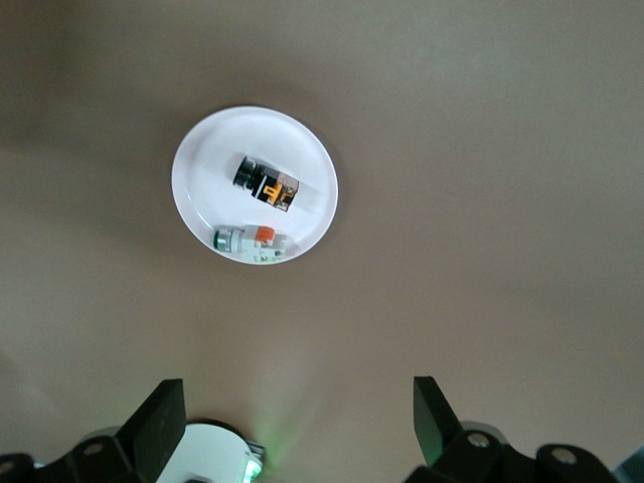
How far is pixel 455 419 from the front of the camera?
0.117 meters

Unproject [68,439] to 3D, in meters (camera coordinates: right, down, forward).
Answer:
(-0.435, 0.334, 0.657)

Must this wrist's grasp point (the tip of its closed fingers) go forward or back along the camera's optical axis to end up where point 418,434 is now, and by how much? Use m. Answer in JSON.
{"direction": "back", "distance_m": 0.022}

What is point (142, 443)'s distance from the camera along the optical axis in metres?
0.116

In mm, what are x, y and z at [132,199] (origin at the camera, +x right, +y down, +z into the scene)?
(-226, -51, 457)

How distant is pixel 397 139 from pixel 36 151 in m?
0.402

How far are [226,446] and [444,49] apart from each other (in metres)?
0.630

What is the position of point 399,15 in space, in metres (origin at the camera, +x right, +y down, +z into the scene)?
(0.072, -0.217, 0.368)

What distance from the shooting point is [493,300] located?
51.5 cm

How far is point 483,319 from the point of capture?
52.9 cm

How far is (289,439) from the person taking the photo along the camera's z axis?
2.120 ft

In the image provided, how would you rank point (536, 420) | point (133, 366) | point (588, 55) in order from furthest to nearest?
point (536, 420), point (133, 366), point (588, 55)

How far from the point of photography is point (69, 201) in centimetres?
45.9

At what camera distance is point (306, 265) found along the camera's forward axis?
0.495 m

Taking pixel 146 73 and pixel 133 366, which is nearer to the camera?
pixel 146 73

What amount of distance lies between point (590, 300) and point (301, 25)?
492 mm

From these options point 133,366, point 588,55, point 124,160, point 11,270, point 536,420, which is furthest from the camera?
point 536,420

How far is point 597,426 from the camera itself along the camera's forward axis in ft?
2.041

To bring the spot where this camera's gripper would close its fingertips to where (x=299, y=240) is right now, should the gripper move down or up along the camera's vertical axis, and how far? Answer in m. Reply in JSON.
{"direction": "up", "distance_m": 0.062}

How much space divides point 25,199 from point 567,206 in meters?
0.640

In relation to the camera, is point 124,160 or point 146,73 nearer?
point 146,73

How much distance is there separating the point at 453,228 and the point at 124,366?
510mm

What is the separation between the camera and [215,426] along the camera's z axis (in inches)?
24.78

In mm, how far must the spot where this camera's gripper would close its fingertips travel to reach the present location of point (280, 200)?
277

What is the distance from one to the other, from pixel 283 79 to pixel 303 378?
1.362ft

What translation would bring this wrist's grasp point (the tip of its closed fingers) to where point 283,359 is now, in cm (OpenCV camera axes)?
(-4.9, 11.0, 40.3)

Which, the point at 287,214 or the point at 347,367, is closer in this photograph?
the point at 287,214
